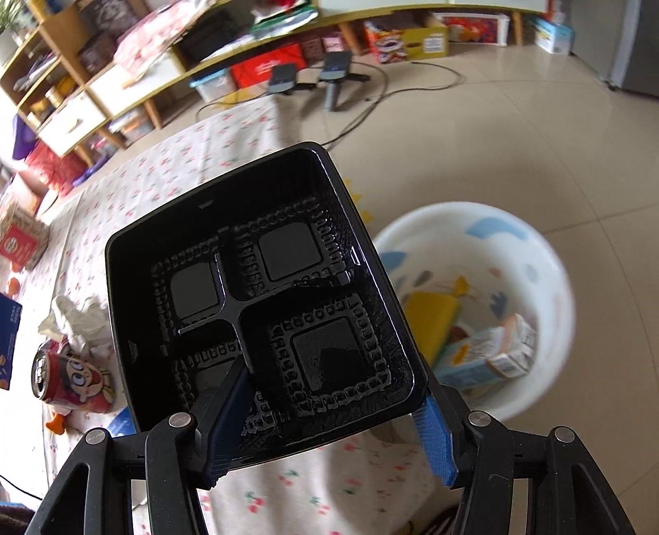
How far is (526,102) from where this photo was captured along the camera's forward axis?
2.085 feet

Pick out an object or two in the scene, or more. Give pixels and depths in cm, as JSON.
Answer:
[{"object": "white trash bin", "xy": [547, 263], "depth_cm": 18.7}]

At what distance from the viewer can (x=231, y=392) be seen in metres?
0.082

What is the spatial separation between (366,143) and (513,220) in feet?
1.732

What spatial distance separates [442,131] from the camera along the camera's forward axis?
0.624 metres

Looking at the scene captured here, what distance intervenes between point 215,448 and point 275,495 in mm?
142

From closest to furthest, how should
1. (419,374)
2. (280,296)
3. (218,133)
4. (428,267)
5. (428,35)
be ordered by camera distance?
(419,374) → (280,296) → (428,267) → (218,133) → (428,35)

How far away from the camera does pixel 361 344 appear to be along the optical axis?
10.9 cm

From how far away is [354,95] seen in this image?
75.9 centimetres

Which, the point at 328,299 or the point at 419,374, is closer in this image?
the point at 419,374

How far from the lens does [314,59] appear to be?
91.5cm

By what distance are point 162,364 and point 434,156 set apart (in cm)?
65.7

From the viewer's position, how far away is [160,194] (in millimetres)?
324

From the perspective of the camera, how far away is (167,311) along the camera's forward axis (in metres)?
0.117

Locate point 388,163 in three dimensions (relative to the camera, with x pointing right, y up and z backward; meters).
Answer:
(0.137, 0.250, -0.610)

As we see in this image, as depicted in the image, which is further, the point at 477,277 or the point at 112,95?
the point at 112,95

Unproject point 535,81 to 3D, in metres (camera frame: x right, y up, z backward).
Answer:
(0.787, 0.734, -0.691)

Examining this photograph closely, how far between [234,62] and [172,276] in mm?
1064
